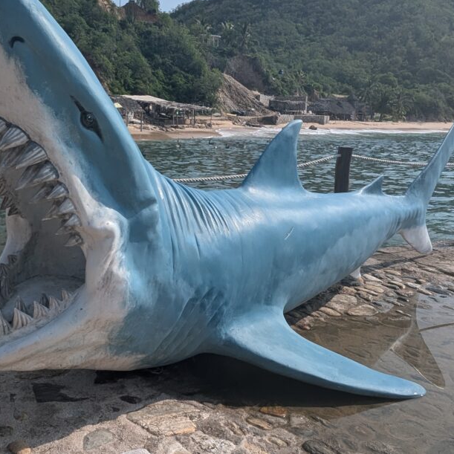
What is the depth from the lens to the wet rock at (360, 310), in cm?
466.0
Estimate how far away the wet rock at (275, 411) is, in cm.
290.0
